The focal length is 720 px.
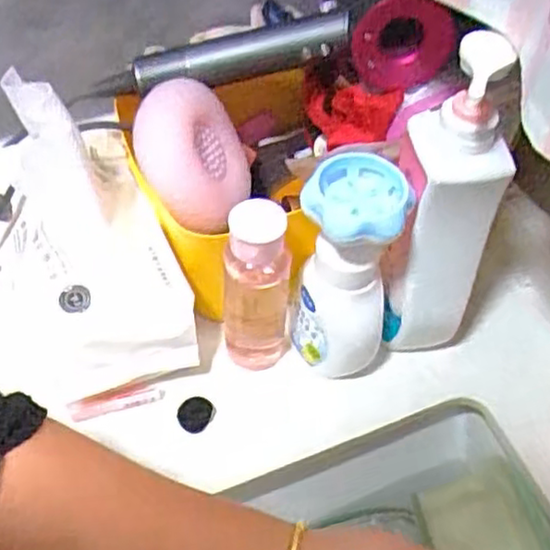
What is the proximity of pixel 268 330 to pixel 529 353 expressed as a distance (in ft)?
0.83

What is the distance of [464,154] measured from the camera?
18.00 inches

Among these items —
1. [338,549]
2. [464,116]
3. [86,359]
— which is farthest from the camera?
[86,359]

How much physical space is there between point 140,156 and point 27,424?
0.27 m

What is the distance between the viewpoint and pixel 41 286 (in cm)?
51.7

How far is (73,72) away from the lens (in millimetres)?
659

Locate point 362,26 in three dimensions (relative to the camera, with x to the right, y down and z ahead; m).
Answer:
(0.066, -0.188, 0.544)

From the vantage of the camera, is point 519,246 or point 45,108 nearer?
point 45,108

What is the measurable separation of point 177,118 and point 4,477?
318 millimetres

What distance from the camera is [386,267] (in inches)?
21.73

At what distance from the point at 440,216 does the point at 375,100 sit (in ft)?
0.49

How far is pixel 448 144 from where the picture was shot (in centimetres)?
45.6

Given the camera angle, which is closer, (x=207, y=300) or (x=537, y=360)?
(x=207, y=300)

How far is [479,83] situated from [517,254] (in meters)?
0.29

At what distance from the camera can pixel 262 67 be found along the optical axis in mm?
602

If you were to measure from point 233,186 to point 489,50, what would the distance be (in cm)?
23.2

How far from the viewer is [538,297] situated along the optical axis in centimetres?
65.1

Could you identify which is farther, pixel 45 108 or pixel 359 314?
pixel 359 314

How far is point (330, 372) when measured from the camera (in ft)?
1.90

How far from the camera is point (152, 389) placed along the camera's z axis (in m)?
0.56

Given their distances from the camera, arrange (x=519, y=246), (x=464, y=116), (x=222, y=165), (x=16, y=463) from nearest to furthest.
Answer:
(x=16, y=463)
(x=464, y=116)
(x=222, y=165)
(x=519, y=246)

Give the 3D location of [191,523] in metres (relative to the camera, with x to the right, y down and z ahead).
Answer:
(-0.038, 0.112, 0.324)

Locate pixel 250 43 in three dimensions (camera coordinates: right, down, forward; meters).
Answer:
(-0.020, -0.187, 0.583)
